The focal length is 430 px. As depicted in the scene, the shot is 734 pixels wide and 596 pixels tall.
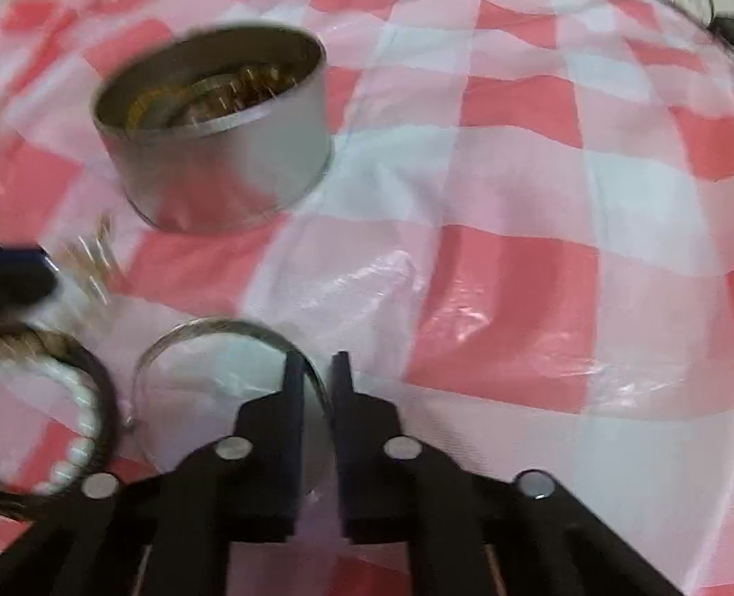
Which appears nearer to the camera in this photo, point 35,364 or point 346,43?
point 35,364

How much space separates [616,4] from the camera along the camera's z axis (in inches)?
10.05

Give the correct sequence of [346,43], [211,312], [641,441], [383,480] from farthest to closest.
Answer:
[346,43], [211,312], [641,441], [383,480]

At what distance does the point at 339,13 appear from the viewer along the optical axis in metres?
0.23

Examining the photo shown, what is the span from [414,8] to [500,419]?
253 millimetres

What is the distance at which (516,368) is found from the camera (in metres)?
0.12

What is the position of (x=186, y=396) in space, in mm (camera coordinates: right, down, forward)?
(-52, 30, 115)

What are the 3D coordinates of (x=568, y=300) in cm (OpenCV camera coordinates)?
(6.2, 0.2, 12.2)

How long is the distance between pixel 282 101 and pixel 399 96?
0.08m

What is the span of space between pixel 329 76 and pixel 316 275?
0.13 meters

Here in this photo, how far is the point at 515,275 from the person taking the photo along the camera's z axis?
128 millimetres

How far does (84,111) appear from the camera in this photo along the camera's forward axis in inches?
6.96

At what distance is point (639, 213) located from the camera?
0.444ft

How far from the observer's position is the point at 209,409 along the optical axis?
113 mm

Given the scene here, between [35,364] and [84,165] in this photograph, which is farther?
[84,165]

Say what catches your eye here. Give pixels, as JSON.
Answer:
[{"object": "thin silver bangle", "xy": [204, 339]}]

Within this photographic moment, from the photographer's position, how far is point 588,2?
9.88 inches

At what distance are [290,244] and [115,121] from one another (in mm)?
97
